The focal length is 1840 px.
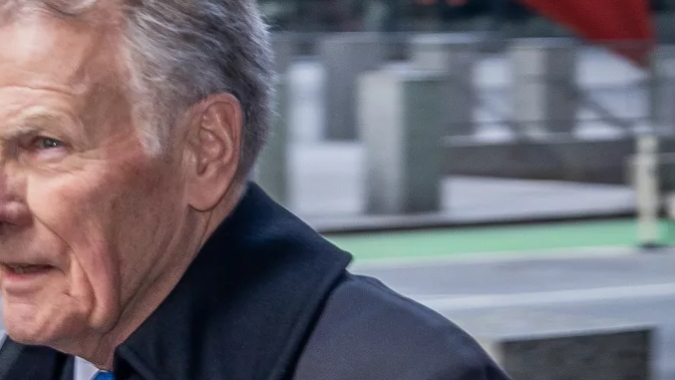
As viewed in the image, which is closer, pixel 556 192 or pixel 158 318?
pixel 158 318

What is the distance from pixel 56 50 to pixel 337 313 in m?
0.45

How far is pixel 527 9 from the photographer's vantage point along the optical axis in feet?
152

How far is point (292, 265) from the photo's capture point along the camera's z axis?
2.20 metres

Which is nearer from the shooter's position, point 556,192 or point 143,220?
point 143,220

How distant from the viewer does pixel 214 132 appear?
2257 millimetres

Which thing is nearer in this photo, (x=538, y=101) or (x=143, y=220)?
(x=143, y=220)

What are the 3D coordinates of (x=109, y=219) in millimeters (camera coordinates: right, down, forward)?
(-273, 36, 2192)

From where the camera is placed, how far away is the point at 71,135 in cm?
215

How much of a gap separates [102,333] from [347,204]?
1552 cm

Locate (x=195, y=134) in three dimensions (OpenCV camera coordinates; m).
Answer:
(-0.17, -0.07, 2.24)

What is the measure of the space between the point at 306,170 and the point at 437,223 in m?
4.14

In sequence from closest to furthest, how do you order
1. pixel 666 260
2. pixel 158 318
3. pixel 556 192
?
pixel 158 318 → pixel 666 260 → pixel 556 192

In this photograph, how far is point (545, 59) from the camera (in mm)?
20961

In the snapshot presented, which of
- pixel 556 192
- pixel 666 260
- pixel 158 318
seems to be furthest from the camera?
pixel 556 192

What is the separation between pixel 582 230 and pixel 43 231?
1522 cm

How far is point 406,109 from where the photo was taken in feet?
56.0

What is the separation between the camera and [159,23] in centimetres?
214

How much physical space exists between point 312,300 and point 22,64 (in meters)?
0.44

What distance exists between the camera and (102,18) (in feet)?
6.97

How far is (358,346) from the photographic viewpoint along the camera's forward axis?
2102 mm

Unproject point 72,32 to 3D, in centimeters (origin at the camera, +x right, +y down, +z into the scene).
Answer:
(-31, -18, 212)

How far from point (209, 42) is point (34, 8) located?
21 cm
